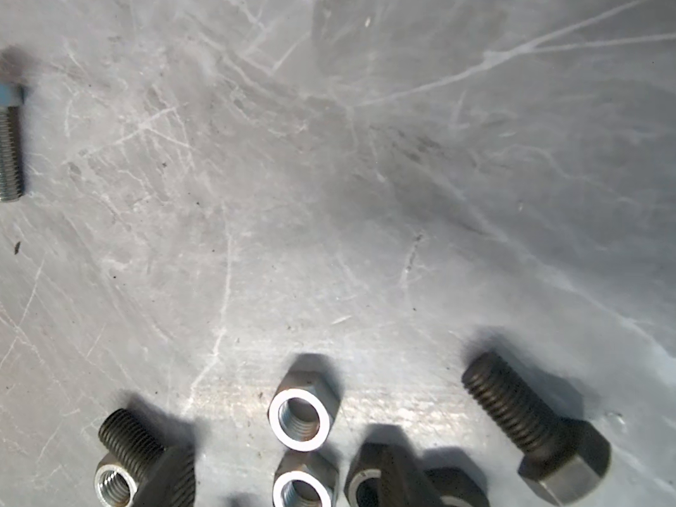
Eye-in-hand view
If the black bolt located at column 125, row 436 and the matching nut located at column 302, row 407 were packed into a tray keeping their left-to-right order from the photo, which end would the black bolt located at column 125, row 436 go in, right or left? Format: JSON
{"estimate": "left"}
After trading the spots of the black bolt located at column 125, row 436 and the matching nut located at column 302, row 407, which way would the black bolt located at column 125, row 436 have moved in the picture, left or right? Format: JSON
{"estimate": "right"}
